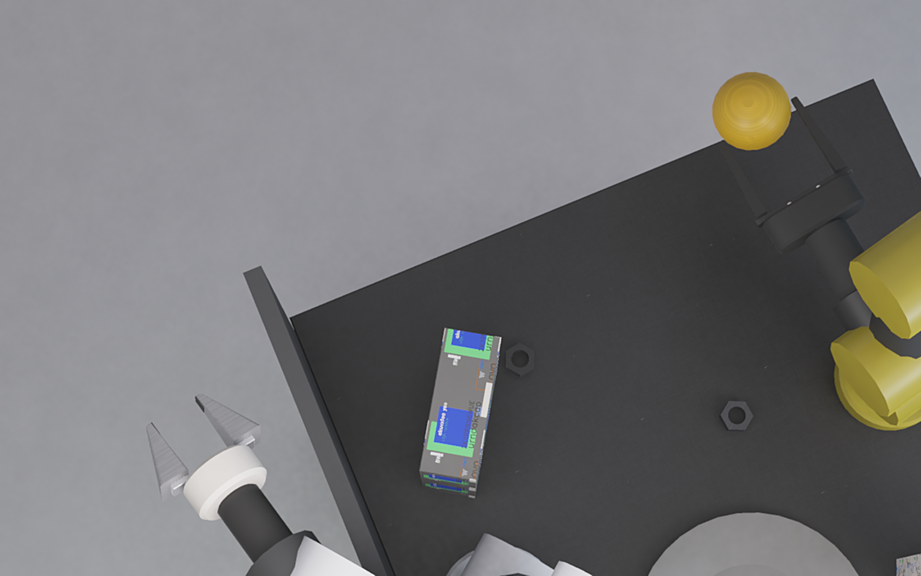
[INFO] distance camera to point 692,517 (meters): 2.15
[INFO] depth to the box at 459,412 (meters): 1.95
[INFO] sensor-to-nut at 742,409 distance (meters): 2.16
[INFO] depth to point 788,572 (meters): 2.13
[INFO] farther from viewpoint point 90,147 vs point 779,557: point 90,147
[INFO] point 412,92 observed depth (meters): 3.16
